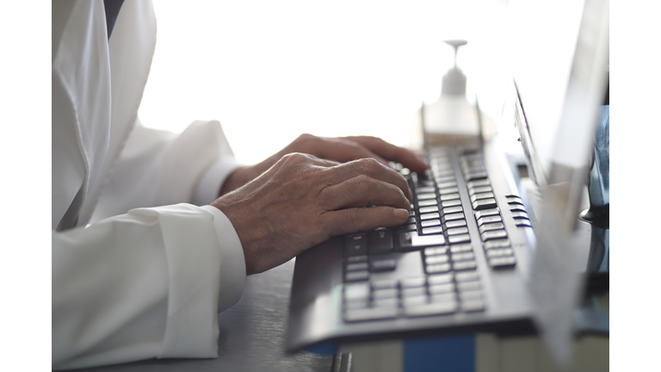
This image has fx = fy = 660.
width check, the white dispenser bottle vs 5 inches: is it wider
no
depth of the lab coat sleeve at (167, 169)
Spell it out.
thirty-one inches
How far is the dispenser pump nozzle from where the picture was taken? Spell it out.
thirty-six inches
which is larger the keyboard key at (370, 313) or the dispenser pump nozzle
the dispenser pump nozzle
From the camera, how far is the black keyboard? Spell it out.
twenty inches
